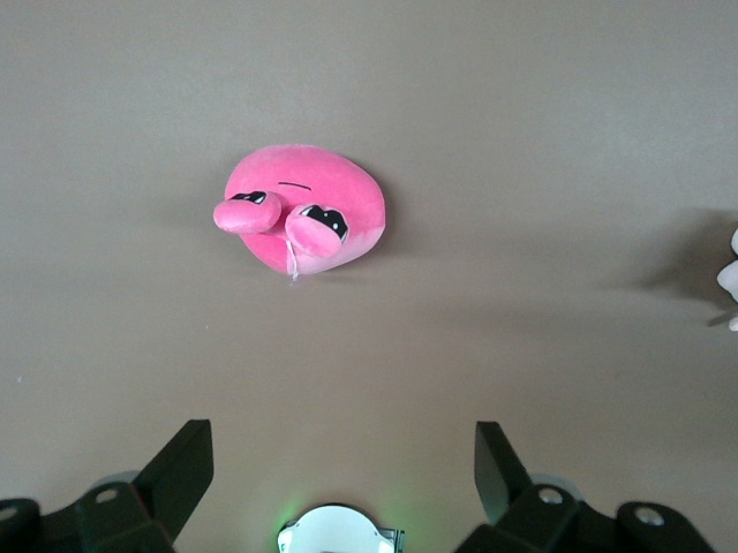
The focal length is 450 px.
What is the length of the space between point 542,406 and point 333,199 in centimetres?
41.3

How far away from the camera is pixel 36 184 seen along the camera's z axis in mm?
593

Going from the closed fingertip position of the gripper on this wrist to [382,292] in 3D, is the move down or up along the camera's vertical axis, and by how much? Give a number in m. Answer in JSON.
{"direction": "up", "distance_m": 0.048}

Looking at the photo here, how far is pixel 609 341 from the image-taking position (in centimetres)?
58.8

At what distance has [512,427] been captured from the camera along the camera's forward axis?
2.058 feet

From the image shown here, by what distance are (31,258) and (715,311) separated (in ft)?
3.023

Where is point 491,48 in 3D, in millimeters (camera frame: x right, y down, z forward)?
(138, -269, 513)

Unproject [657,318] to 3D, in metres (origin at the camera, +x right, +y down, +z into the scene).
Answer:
(0.371, 0.048, 0.576)

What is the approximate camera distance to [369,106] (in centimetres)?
53.8

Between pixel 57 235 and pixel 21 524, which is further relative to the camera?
pixel 57 235

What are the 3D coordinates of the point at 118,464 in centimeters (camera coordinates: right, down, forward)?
(-39.9, 28.8, 69.4)

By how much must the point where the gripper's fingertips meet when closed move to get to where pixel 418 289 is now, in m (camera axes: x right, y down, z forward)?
(0.070, -0.051, 0.426)

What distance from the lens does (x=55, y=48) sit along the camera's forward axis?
0.548m

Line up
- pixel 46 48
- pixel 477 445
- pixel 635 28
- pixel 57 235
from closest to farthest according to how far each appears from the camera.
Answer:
pixel 477 445 < pixel 635 28 < pixel 46 48 < pixel 57 235

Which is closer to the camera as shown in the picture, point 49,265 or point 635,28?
point 635,28

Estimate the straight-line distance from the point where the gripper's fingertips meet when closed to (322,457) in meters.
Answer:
0.541

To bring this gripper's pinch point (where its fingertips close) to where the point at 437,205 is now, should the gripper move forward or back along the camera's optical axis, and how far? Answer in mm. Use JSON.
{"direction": "forward", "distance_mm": 397}

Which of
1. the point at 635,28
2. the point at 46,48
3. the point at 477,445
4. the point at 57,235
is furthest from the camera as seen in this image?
the point at 57,235

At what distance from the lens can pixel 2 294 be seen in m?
0.636

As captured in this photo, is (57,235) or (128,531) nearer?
(128,531)

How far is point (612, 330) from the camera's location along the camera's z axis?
0.584 m

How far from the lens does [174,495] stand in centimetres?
12.4

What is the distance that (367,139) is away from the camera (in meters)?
0.548

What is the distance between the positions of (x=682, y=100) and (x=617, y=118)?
0.072m

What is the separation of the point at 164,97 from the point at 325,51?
0.690ft

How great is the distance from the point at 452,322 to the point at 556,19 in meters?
0.378

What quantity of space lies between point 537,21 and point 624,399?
1.620ft
